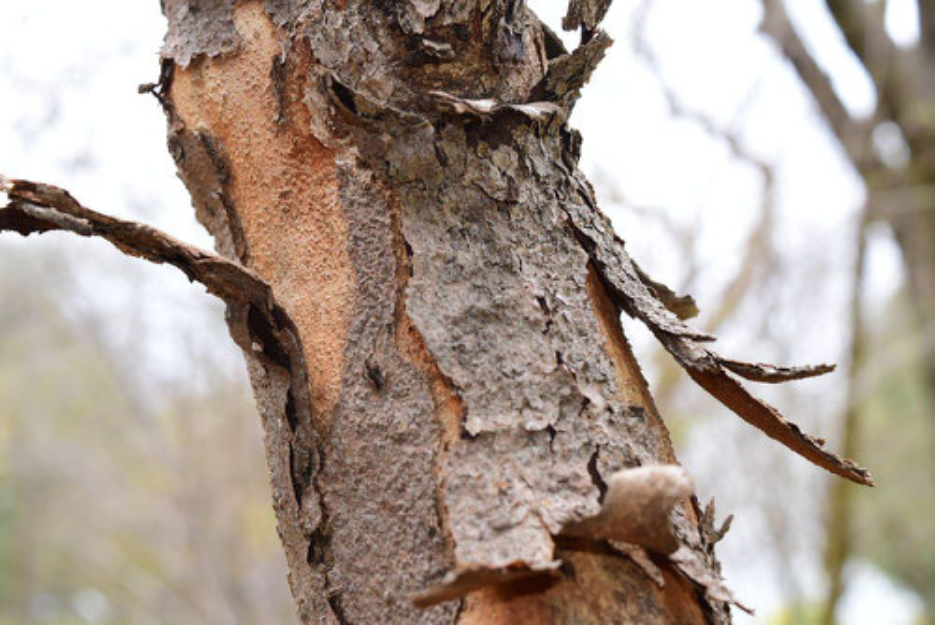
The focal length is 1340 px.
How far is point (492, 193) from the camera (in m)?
0.400
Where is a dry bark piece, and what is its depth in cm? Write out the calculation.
Location: (694, 350)
Edges: (567, 212), (870, 485)
Span in the image = sqrt((870 - 567)**2 + (485 - 212)**2) = 408 px
Actual span ~ 12.5 cm
Distance = focal length * actual span / span in the image = 1340 * 12.5 / 408 = 41.1 cm
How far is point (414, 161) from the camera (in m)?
0.396
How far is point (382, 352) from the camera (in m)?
0.394
